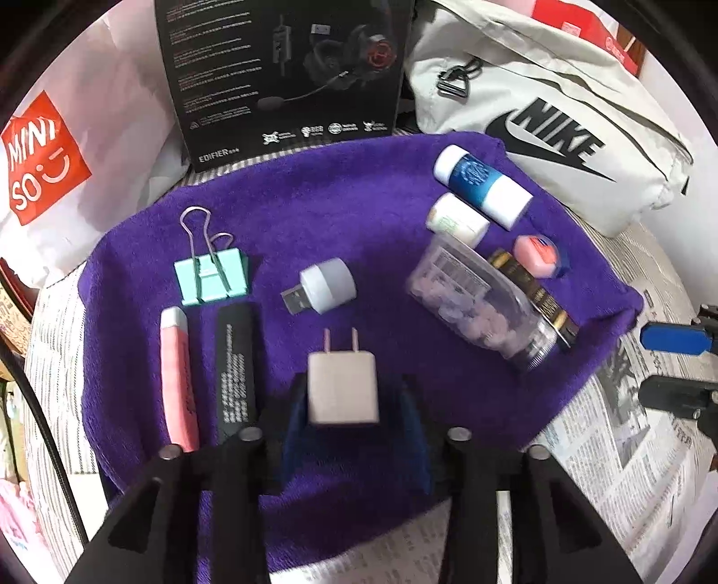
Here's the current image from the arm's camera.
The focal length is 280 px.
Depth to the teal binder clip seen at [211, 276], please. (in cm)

13.8

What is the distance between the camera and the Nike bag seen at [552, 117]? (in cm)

15.7

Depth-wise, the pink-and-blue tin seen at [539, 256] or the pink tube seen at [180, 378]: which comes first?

pink tube

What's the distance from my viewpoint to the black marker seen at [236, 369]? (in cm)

11.7

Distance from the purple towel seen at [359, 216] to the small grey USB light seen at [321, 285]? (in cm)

7.7

